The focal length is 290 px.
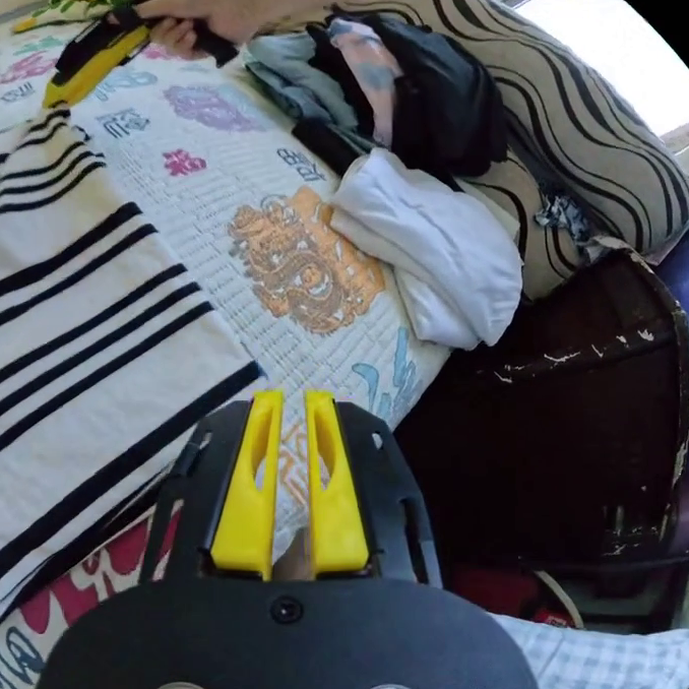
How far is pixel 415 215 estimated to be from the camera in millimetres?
415

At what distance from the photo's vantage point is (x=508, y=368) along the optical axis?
0.441 metres

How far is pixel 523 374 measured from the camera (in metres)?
0.418

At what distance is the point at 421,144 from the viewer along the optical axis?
0.399 metres

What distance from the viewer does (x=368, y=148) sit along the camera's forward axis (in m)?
0.412

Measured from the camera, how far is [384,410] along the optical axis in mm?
332

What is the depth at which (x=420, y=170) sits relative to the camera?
450 mm

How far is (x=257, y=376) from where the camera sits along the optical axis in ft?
0.767

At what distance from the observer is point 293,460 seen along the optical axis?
23.0 cm
